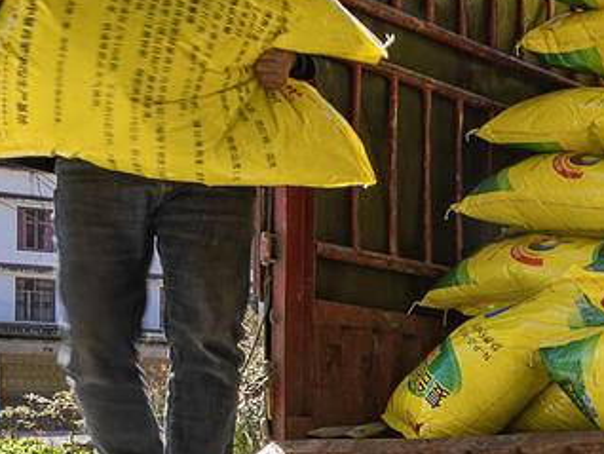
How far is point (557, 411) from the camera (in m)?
4.078
